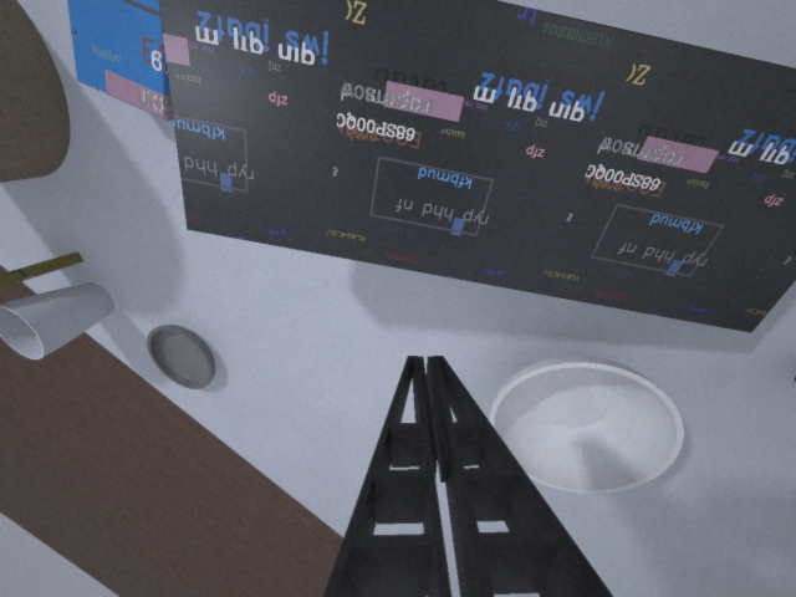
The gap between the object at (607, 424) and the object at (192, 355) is 0.234 m.
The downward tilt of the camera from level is 59°.
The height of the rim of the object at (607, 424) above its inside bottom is 0.029 m.
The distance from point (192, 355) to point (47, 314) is 0.102 m.
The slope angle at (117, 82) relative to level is 0°.
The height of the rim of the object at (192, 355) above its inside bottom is 0.008 m.
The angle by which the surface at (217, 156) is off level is 14°.
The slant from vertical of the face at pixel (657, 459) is 14°.
